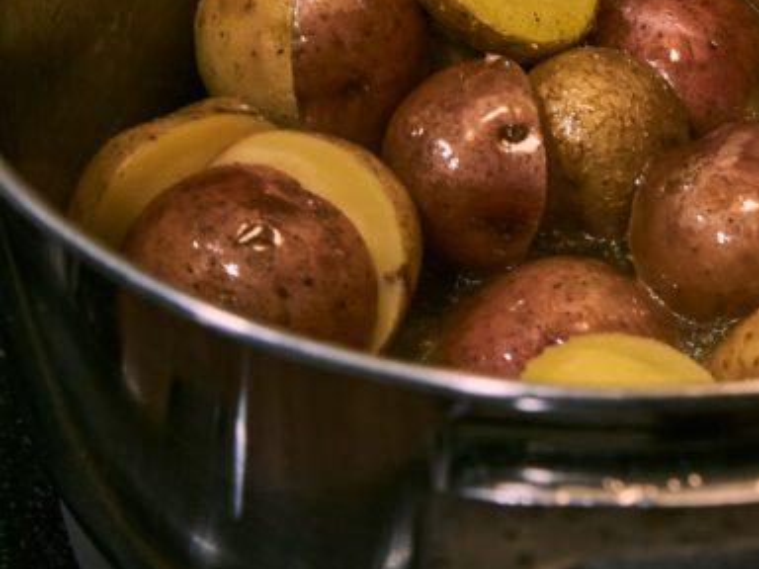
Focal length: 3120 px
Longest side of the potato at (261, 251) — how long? 1.8 in.
